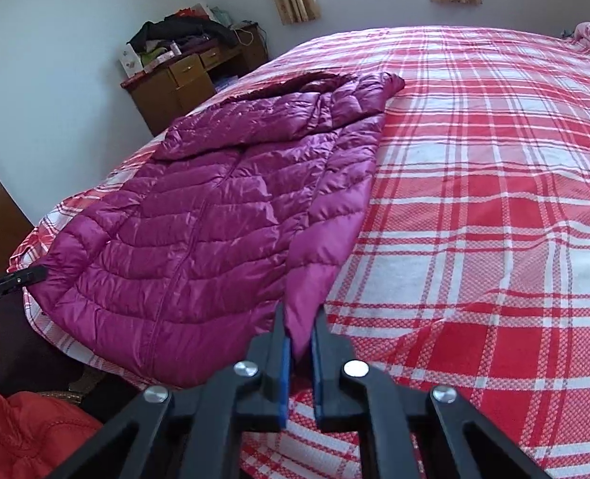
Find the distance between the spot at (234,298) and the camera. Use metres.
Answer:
0.190 metres
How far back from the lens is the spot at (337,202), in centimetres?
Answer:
21.0 centimetres
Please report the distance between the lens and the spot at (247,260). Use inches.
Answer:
8.4 inches
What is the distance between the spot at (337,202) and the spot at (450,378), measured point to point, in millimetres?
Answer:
143 millimetres
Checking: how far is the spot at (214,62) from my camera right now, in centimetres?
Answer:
184.8 centimetres
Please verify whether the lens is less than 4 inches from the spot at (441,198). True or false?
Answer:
false
